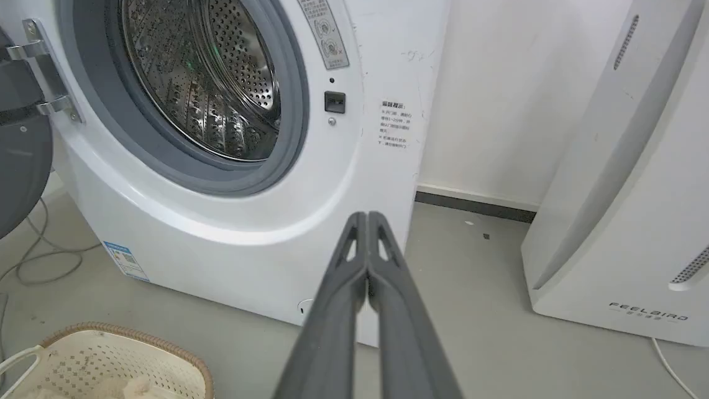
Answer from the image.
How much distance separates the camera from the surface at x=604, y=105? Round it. 19 in
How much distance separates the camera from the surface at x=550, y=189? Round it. 26 in
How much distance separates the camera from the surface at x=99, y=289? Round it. 28 in
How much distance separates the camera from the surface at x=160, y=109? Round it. 21 in
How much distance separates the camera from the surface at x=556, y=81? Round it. 27 in
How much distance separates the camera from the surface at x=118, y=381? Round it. 20 in
